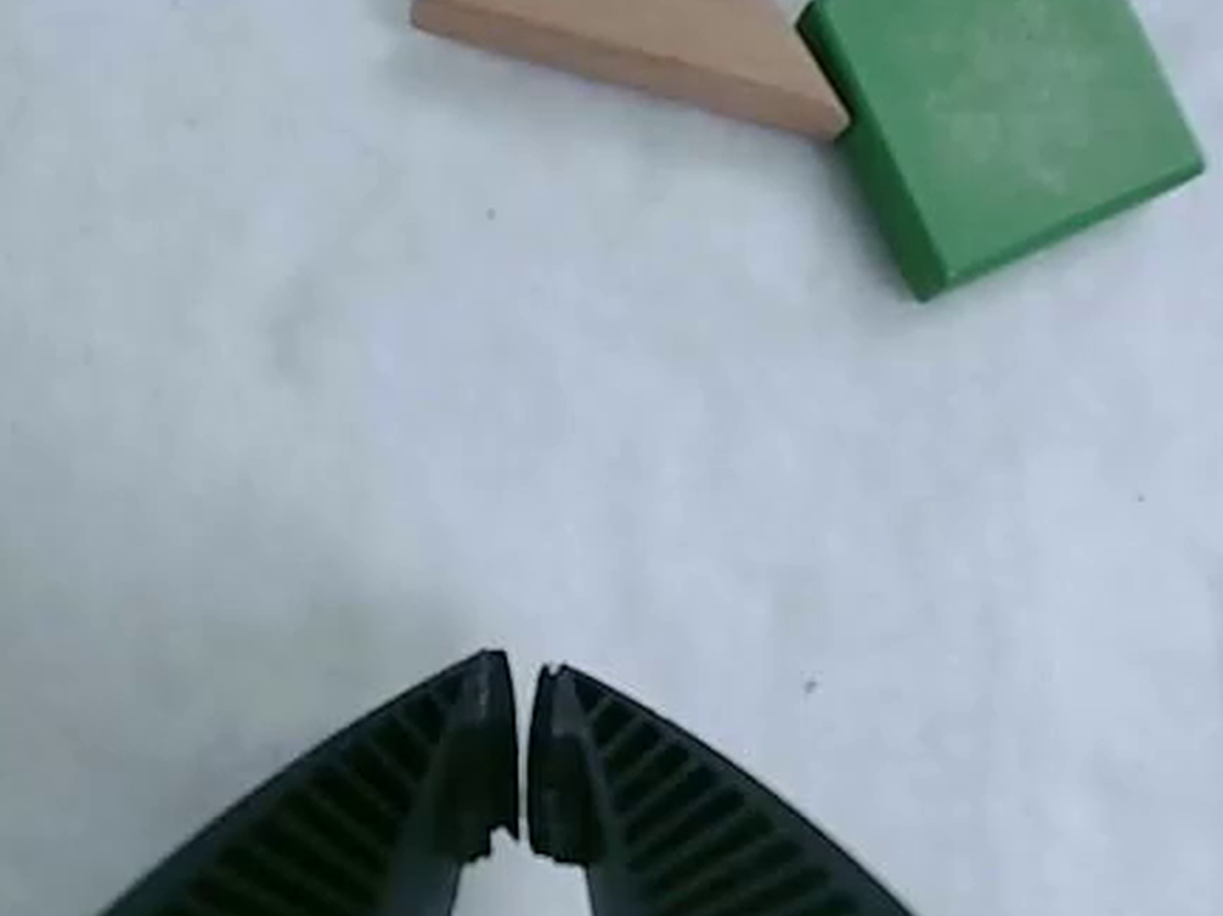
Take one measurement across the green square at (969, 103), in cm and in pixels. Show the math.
Physical size ≈ 3.5 cm
Endpoints: (850, 158), (1140, 26)
Size in the image = √((1140 − 850)² + (158 − 26)²) = 319 px
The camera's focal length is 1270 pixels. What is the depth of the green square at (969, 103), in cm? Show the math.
Distance = focal length × physical size / size in the image = 1270 × 3.5 / 319 = 13.9 cm
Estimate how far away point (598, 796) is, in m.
0.104
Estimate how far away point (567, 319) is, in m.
0.139
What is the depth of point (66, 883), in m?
0.128
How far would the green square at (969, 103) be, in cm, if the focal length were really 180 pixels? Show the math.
Distance = focal length × physical size / size in the image = 180 × 3.5 / 319 = 2.0 cm
